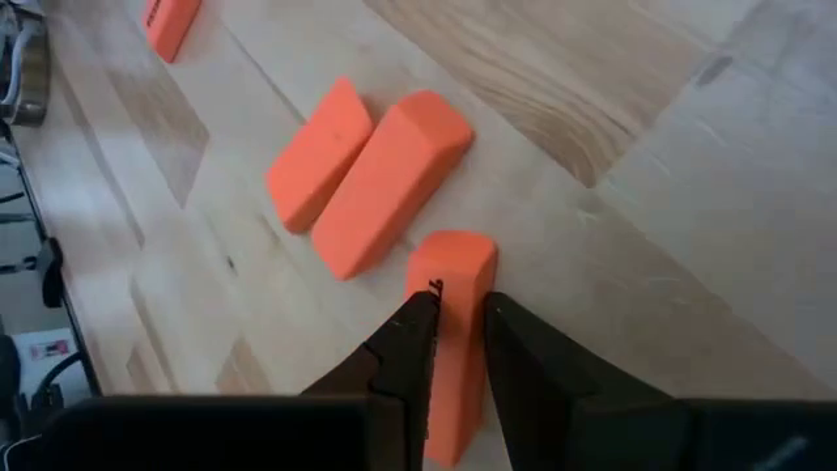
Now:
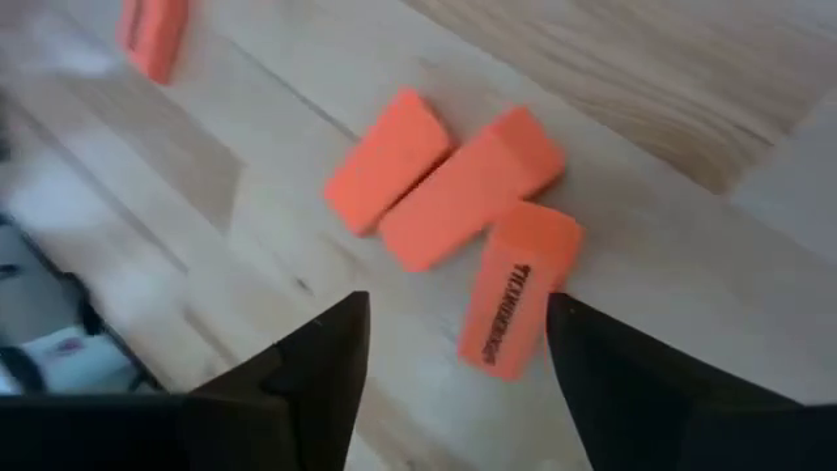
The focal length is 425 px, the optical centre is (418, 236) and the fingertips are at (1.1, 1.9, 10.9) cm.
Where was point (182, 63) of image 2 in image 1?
[187, 44]
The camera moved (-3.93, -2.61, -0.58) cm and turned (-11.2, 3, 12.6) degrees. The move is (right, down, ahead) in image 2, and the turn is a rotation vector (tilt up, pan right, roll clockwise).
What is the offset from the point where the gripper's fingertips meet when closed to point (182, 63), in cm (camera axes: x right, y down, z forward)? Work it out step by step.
In image 1: (187, 44)
Lens distortion: small
Without the rotation = (187, 44) rotated by (11.2, -3, -12.6) degrees = (78, -7)
Shift in x = 78 - 182 = -104 px
Pixels from centre = 78 - 418 = -340 px
Depth = (focal length * move right - pixels from centre * move ahead) / shift = (425 * (-3.93) - (-340) * (-0.58)) / (-104) = (-1670.25 - 197.2) / (-104) = -1867.45 / (-104) = 18.0 cm
Right of the camera = (x - centre x) * depth / focal length = (182 - 418) * 18.0 / 425 = -10.0 cm
Down from the camera = (y - centre y) * depth / focal length = (63 - 236) * 18.0 / 425 = -7.3 cm
Offset = (right, down, depth) - fingertips = (-10.0, -7.3, 18.0) - (1.1, 1.9, 10.9) = (-11.1, -9.2, 7.1) cm
Between the fingers? no
